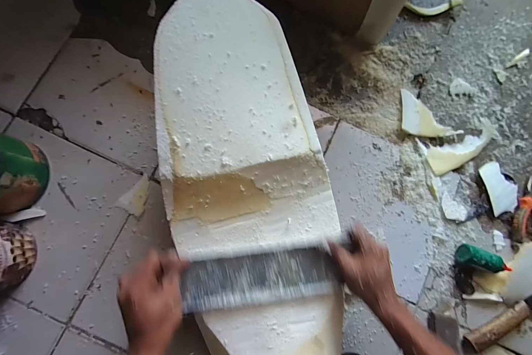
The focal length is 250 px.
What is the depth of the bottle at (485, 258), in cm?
51.6
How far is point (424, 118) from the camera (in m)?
0.57
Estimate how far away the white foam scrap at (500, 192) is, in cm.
56.5
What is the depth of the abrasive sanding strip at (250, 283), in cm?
38.8
